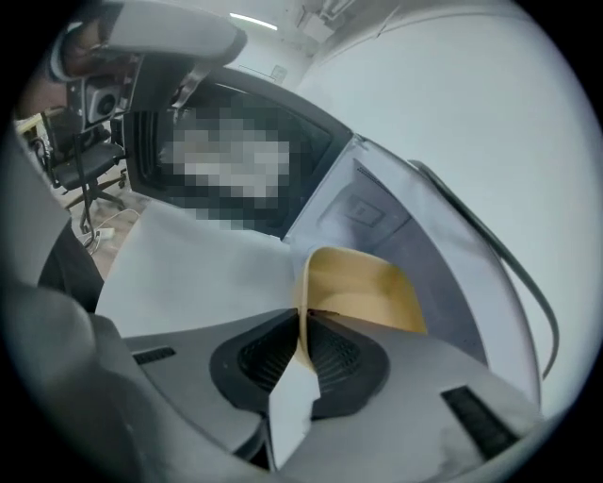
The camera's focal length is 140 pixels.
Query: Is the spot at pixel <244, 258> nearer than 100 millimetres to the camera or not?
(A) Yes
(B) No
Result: B
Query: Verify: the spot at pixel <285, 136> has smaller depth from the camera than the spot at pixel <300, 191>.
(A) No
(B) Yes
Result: B
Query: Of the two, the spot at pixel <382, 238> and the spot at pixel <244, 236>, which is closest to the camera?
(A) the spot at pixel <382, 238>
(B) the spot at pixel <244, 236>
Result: B
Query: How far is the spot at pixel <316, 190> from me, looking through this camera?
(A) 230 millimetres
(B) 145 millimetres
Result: A
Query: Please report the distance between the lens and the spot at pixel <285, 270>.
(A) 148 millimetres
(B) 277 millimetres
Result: B
